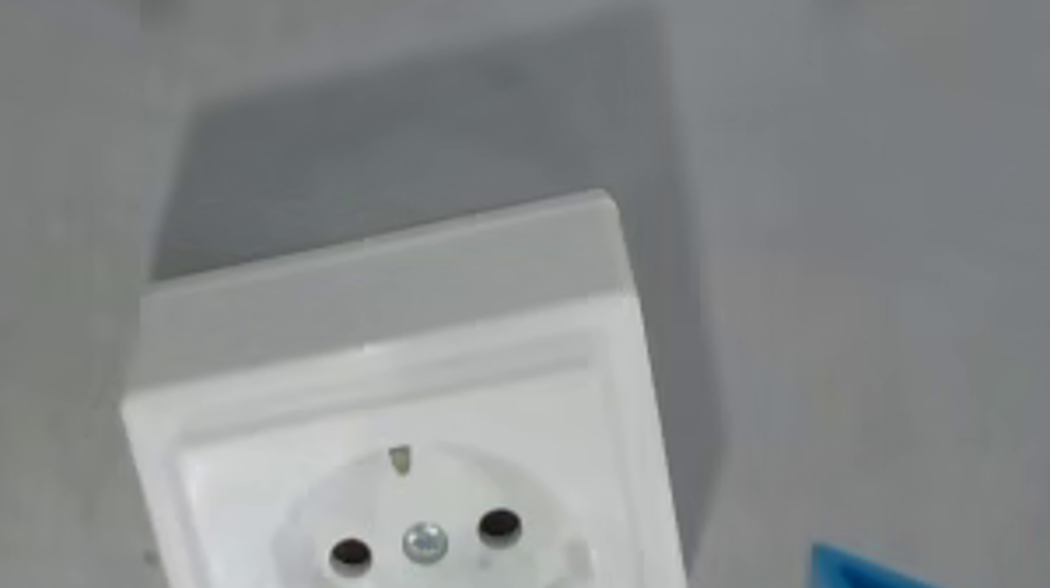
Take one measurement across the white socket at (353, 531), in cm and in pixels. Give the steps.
Actual span ≈ 6.0 cm
Endpoints: (165, 569), (663, 469)
Span in pixels = √((663 - 165)² + (569 - 469)²) = 508 px
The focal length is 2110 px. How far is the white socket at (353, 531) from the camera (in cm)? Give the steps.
Distance = focal length · actual span / span in pixels = 2110 · 6.0 / 508 = 24.9 cm
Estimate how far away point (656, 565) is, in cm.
25.1
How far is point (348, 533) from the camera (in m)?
0.259
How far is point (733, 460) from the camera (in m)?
0.295
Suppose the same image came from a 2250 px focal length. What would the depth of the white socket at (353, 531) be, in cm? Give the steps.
Distance = focal length · actual span / span in pixels = 2250 · 6.0 / 508 = 26.6 cm
